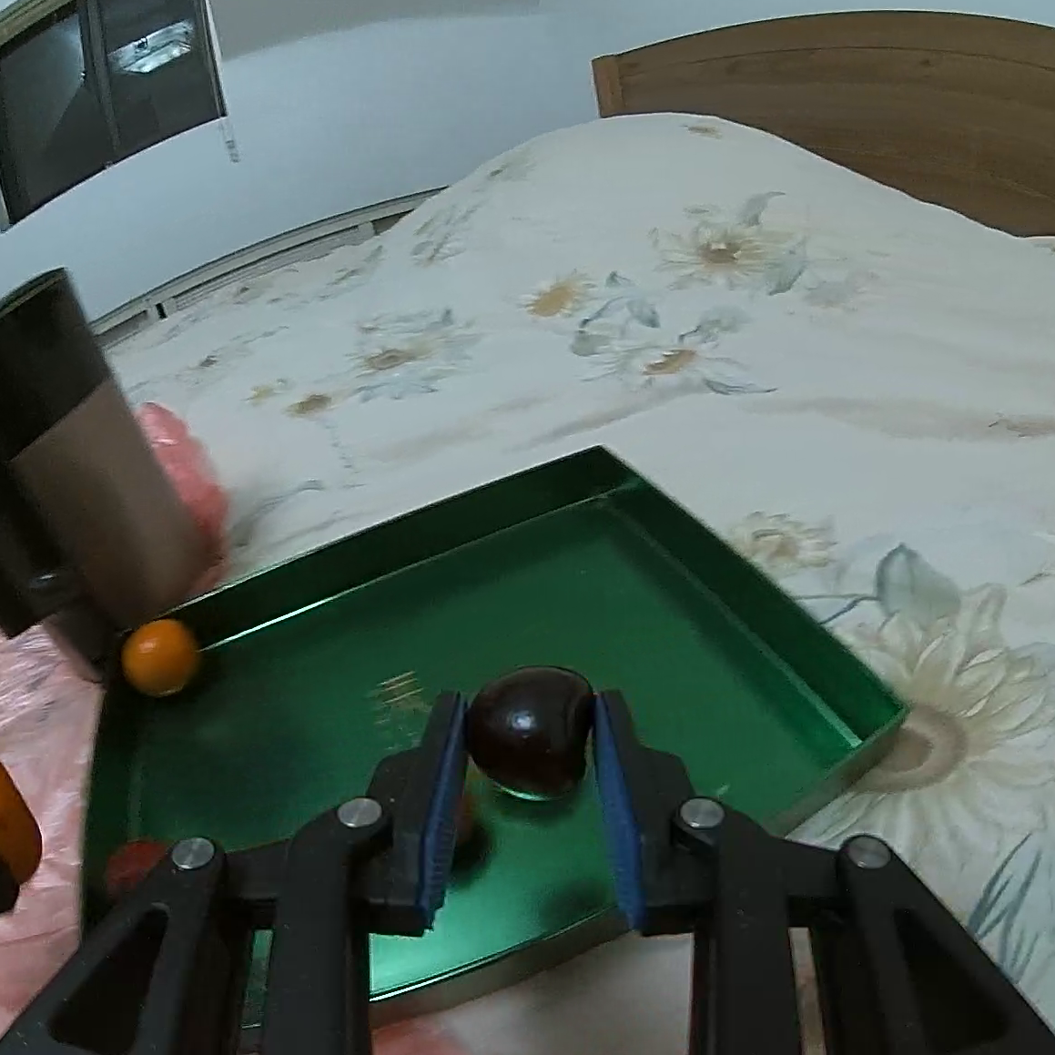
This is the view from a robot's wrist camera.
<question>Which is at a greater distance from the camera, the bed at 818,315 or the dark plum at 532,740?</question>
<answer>The bed</answer>
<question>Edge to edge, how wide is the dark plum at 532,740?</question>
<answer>About 25 mm</answer>
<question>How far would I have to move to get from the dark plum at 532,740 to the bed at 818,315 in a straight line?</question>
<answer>About 478 mm</answer>
